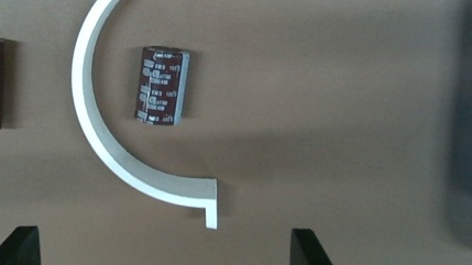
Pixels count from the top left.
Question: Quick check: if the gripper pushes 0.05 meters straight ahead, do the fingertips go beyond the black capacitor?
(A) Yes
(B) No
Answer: B

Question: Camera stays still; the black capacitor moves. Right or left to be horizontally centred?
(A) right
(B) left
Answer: A

